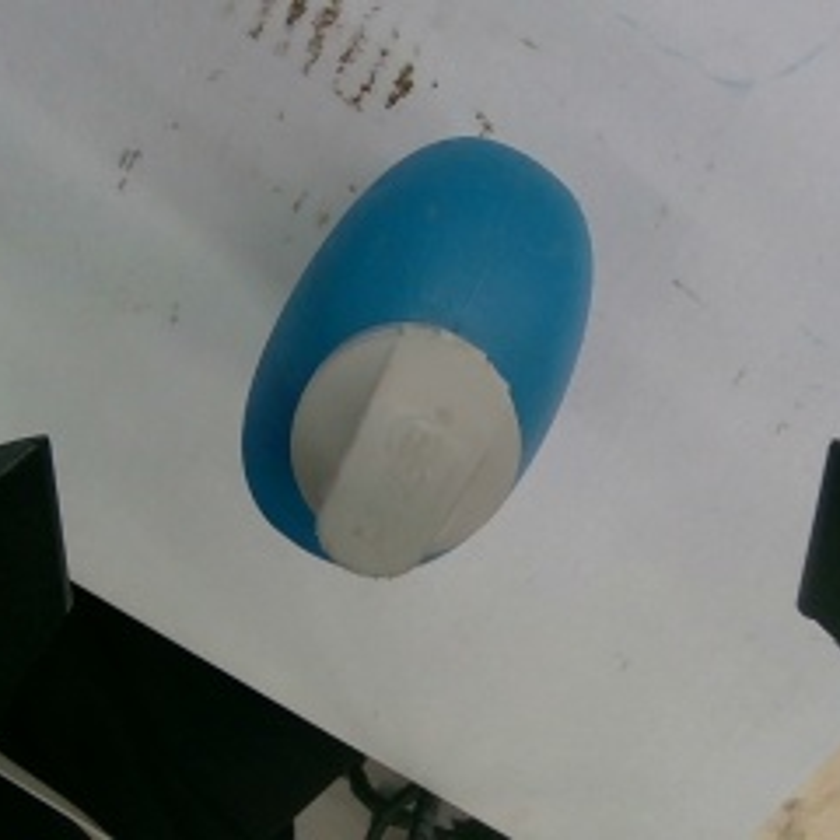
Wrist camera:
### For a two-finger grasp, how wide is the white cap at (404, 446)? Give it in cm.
About 3.1 centimetres.

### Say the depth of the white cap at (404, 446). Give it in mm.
Estimated at 99 millimetres.

